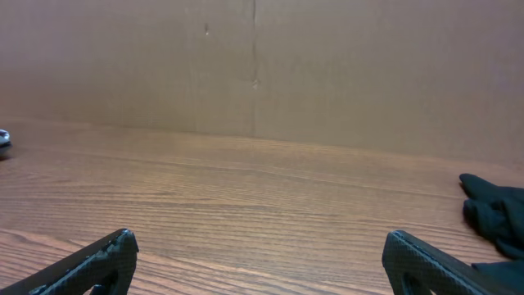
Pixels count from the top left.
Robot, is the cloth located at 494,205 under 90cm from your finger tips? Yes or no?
yes
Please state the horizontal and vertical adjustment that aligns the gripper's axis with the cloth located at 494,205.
right 31.7cm, down 15.0cm
